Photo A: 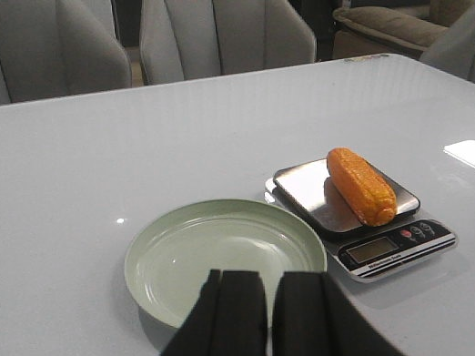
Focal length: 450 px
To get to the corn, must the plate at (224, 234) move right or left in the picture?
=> right
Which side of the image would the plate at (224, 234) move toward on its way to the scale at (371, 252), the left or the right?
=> right
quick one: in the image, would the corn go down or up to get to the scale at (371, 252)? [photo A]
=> down
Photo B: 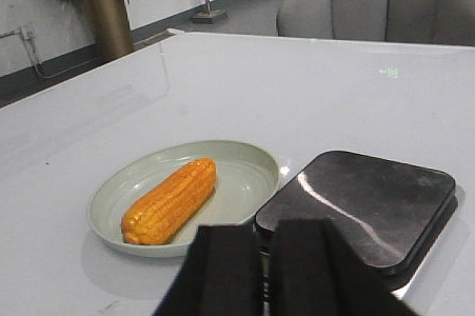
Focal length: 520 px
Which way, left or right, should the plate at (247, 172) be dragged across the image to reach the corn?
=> left
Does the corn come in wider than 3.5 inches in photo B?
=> No
